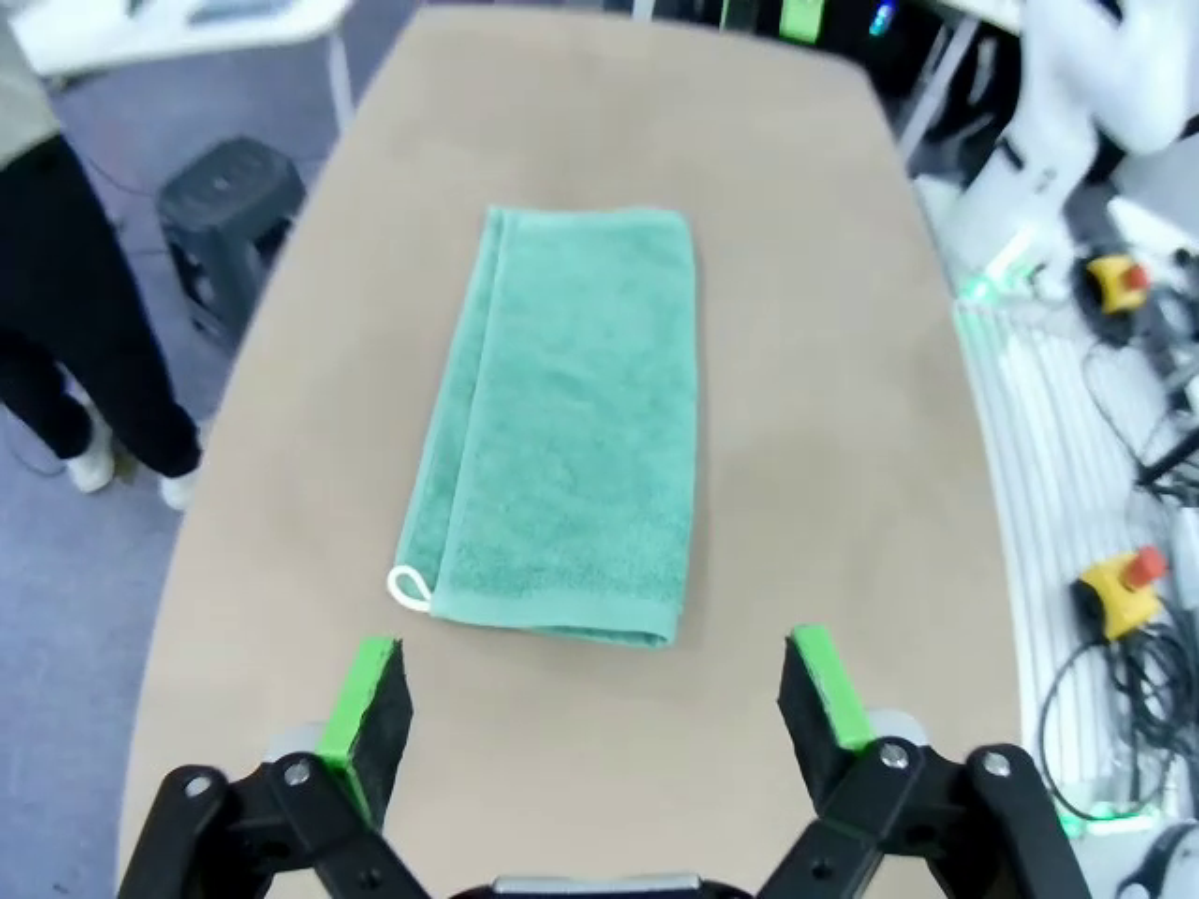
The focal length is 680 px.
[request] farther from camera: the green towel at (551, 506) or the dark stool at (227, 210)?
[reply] The dark stool
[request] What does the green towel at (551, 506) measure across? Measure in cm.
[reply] Roughly 17.8 cm
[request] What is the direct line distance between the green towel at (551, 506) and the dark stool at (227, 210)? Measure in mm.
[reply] Roughly 1135 mm
